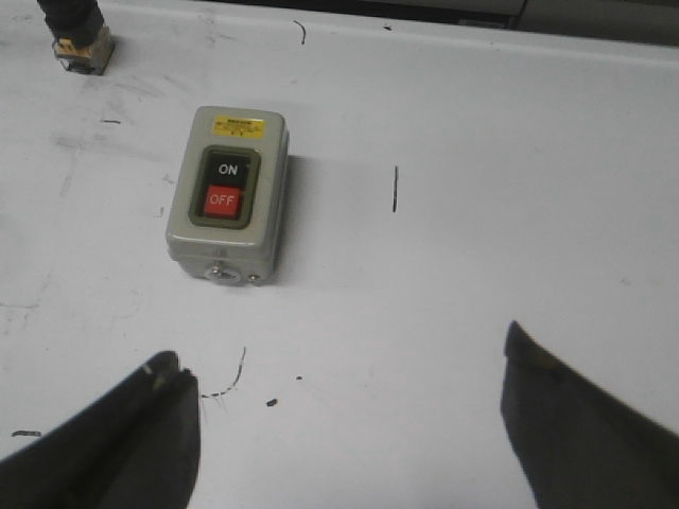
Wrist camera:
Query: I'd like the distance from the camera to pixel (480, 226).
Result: Around 0.352 metres
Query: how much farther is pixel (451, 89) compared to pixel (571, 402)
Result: Around 0.321 metres
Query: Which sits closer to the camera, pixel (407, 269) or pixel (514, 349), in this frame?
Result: Pixel (514, 349)
